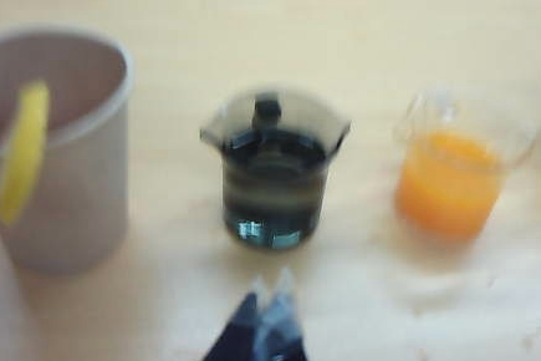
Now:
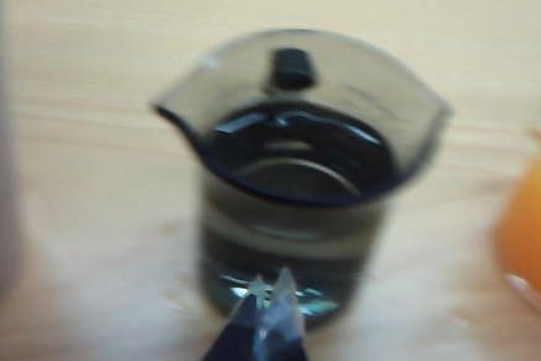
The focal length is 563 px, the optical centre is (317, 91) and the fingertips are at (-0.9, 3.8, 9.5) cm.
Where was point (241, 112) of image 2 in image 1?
[243, 135]
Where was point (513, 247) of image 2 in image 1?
[402, 200]
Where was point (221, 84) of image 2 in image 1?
[232, 120]
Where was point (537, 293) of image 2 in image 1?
[417, 223]
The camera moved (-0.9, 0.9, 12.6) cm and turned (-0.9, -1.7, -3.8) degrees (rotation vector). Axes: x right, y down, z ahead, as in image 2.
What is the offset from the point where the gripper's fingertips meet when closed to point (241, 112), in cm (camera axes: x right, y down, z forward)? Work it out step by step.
In image 1: (243, 135)
Lens distortion: small, but the point shifts too little to triangulate reliably
Estimated depth ≈ 14.2 cm
Right of the camera = (x - centre x) × depth / focal length = (241 - 317) × 14.2 / 563 = -1.9 cm
Down from the camera = (y - centre y) × depth / focal length = (112 - 91) × 14.2 / 563 = 0.5 cm
Offset = (right, down, depth) - fingertips = (-1.9, 0.5, 14.2) - (-0.9, 3.8, 9.5) = (-1.0, -3.3, 4.7) cm
Would closing now pinch that exact spot? no
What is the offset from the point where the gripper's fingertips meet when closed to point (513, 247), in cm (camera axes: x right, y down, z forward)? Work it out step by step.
In image 1: (402, 200)
Lens distortion: small
Corrected for the turn = (402, 200) rotated by (0.9, 1.7, 3.8) degrees = (412, 197)
Shift in x = 412 - 513 = -101 px
Pixels from centre = 412 - 317 = 95 px
Depth = (focal length × move right - pixels from centre × move ahead) / shift = (563 × (-0.9) - 95 × 12.6) / (-101) = (-506.7 - 1197) / (-101) = -1703.7 / (-101) = 16.9 cm
Right of the camera = (x - centre x) × depth / focal length = (513 - 317) × 16.9 / 563 = 5.9 cm
Down from the camera = (y - centre y) × depth / focal length = (247 - 91) × 16.9 / 563 = 4.7 cm
Offset = (right, down, depth) - fingertips = (5.9, 4.7, 16.9) - (-0.9, 3.8, 9.5) = (6.8, 0.9, 7.4) cm
Would closing now pinch that exact spot? no
